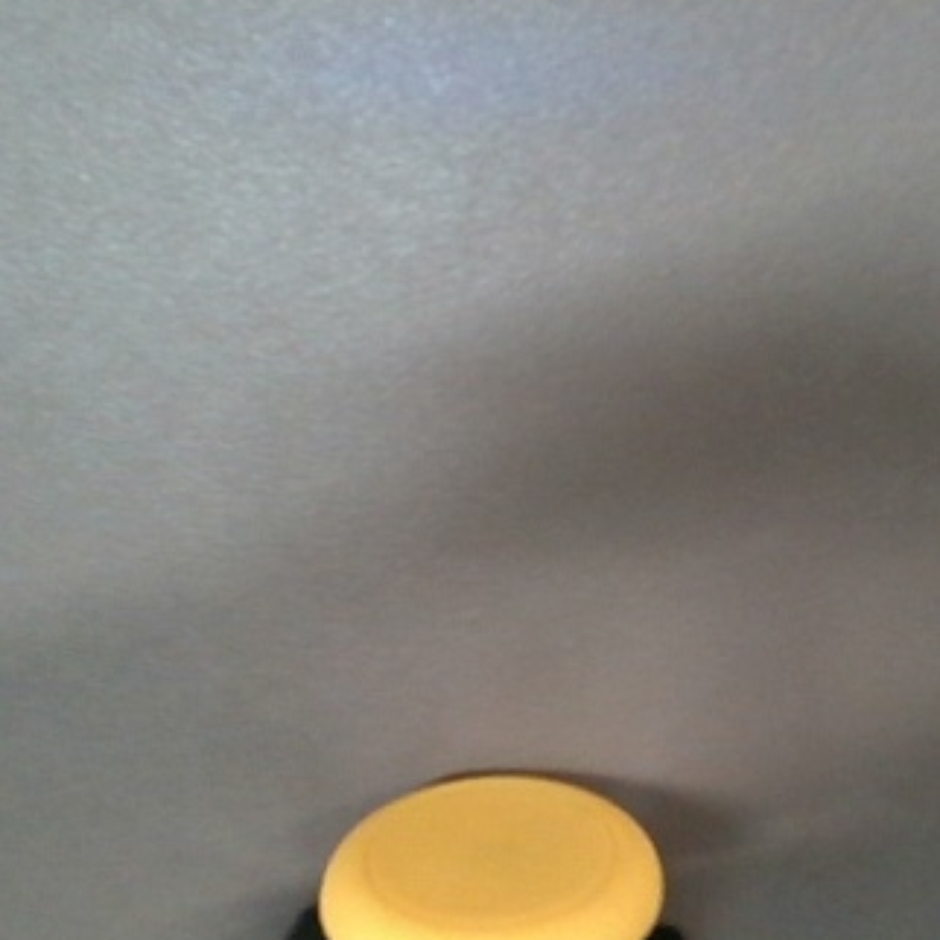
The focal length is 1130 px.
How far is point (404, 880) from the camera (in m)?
0.123
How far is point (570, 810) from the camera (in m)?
0.134
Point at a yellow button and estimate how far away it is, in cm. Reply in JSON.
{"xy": [486, 891], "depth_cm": 12.2}
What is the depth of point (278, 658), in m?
0.147
